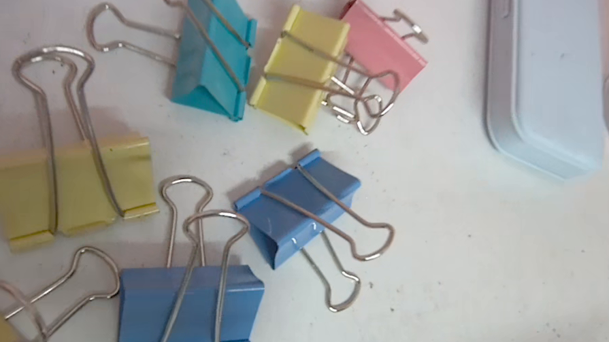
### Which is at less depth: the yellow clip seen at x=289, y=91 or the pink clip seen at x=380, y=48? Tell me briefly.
Going with the yellow clip.

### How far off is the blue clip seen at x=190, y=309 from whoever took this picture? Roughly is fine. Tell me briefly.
Maybe 172 mm.

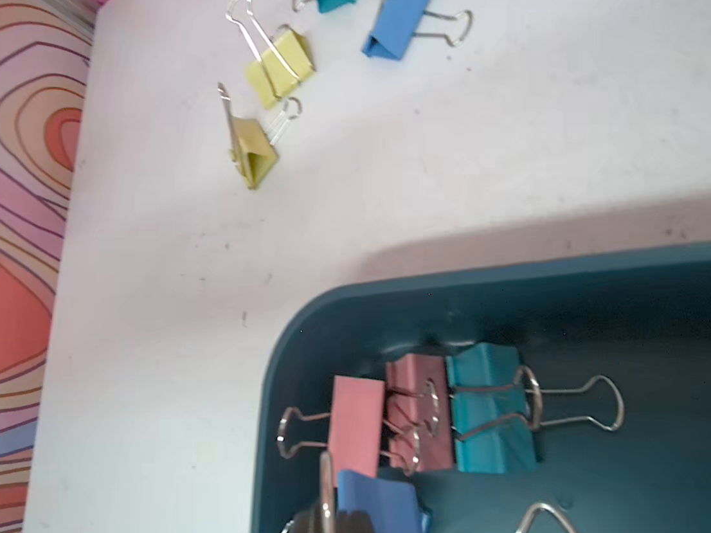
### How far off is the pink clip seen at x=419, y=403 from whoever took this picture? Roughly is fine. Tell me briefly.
Maybe 209 mm.

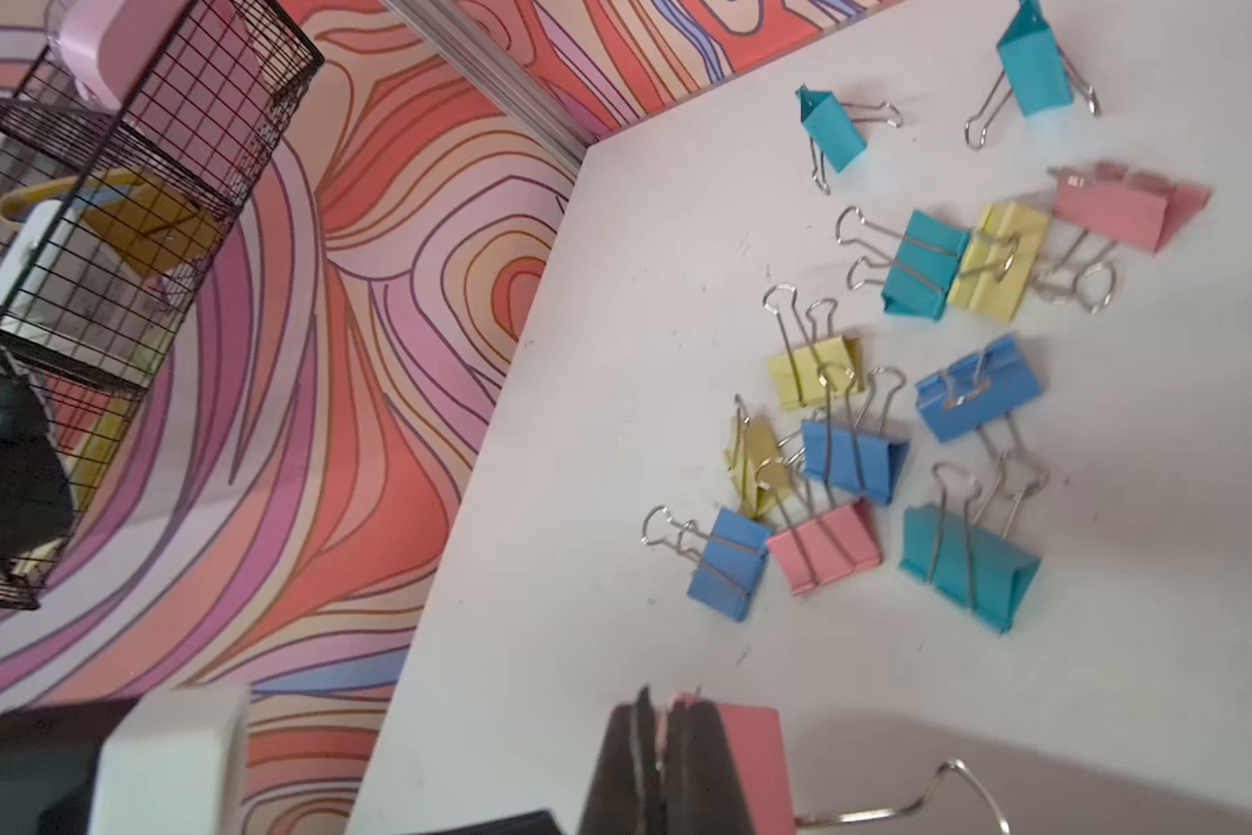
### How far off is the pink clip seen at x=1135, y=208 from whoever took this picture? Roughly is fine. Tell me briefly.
Maybe 286 mm.

